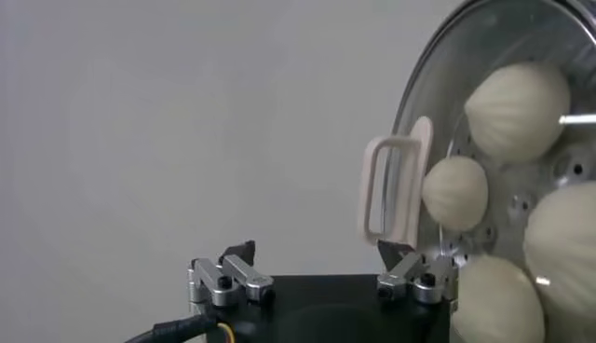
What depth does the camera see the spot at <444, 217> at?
12.4 inches

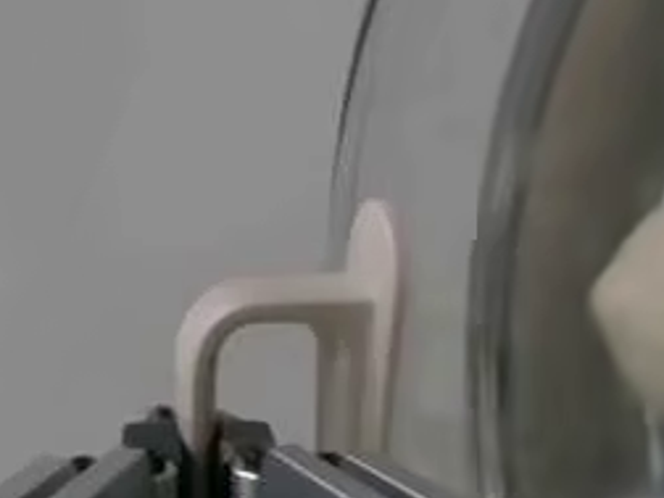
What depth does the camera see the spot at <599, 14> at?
12.7 inches

